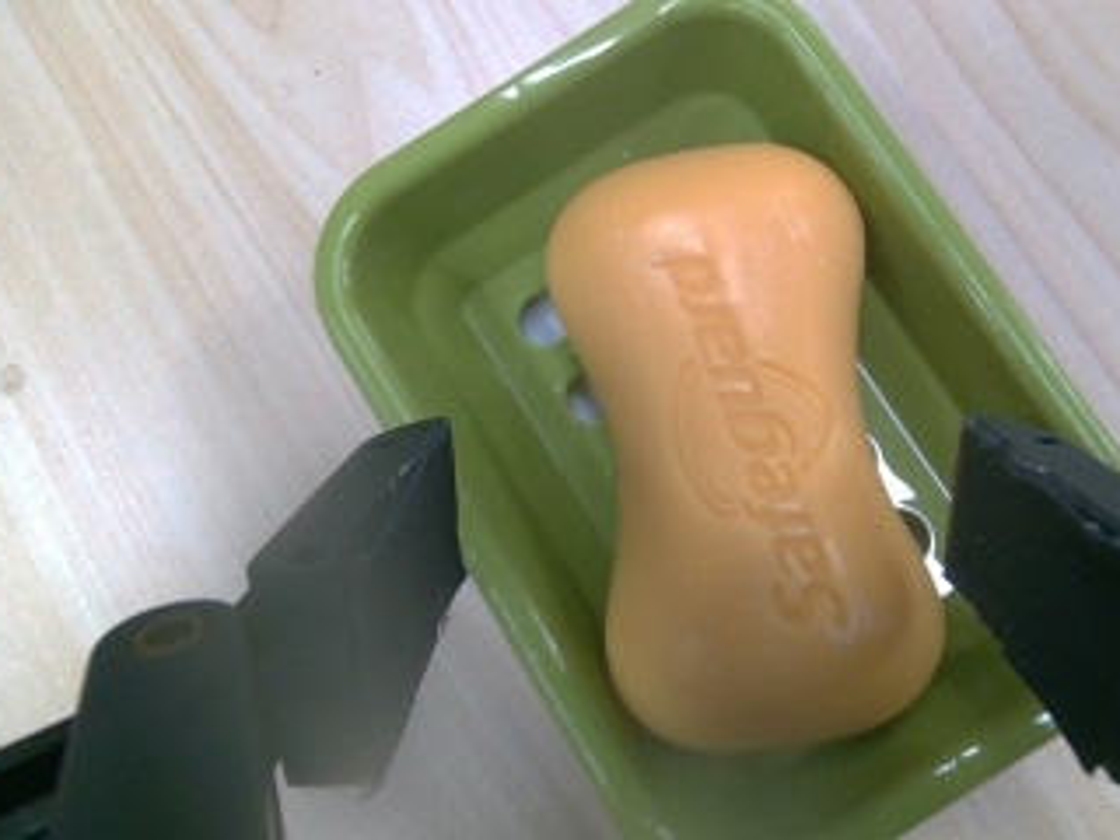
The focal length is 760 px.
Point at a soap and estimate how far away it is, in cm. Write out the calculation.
Location: (736, 435)
Opposite edges: (672, 154), (799, 746)
Apparent size = √((799 - 672)² + (746 - 154)²) = 605 px
Actual size ≈ 9.2 cm
Distance = focal length × actual size / apparent size = 760 × 9.2 / 605 = 11.6 cm
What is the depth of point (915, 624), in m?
0.109
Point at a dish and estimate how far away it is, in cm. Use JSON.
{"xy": [421, 246], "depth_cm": 13.3}
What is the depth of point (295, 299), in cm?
15.8
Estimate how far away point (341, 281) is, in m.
0.119
